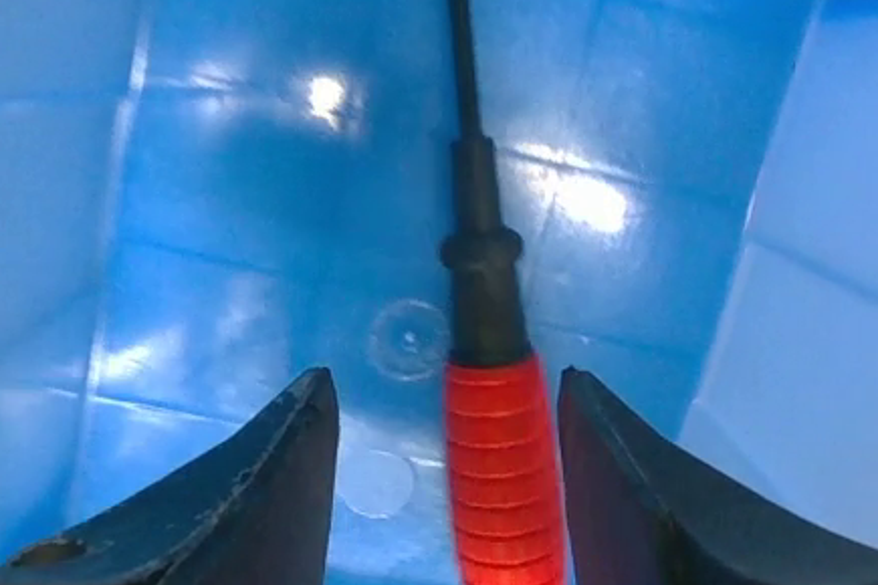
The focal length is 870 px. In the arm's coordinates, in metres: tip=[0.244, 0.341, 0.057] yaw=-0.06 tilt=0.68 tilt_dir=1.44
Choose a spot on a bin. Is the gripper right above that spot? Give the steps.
Bin: pixel (27, 77)
Going straight down, the gripper lands at: (445, 344)
Offset right in the image ~ -0.060 m
Offset up in the image ~ 0.052 m
Image right, in the arm's axes = (cos(yaw), sin(yaw)) = (cos(-0.06), sin(-0.06)) = (0.998, -0.060)
Image up, in the arm's axes = (-sin(yaw), cos(yaw)) = (0.060, 0.998)
Move = offset right * image right + offset up * image up = -0.060 * (0.998, -0.060) + 0.052 * (0.060, 0.998) = (-0.057, 0.055) m
Goal = tip + move = (0.244, 0.341) + (-0.057, 0.055) = (0.187, 0.396) m
Length of the move = sqrt((-0.057)**2 + 0.055**2) = 0.079 m
Lined up (within 0.02 m)? 0.079 >= 0.02, so no
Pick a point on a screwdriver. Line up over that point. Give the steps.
Screwdriver: pixel (503, 462)
Going straight down, the gripper lands at: (445, 344)
Offset right in the image ~ 0.011 m
Offset up in the image ~ -0.021 m
Image right, in the arm's axes = (cos(yaw), sin(yaw)) = (cos(-0.06), sin(-0.06)) = (0.998, -0.060)
Image up, in the arm's axes = (-sin(yaw), cos(yaw)) = (0.060, 0.998)
Move = offset right * image right + offset up * image up = 0.011 * (0.998, -0.060) + (-0.021) * (0.060, 0.998) = (0.010, -0.022) m
Goal = tip + move = (0.244, 0.341) + (0.010, -0.022) = (0.254, 0.319) m
Length of the move = sqrt(0.010**2 + (-0.022)**2) = 0.024 m
Already lined up (within 0.02 m)? 0.024 >= 0.02, so no
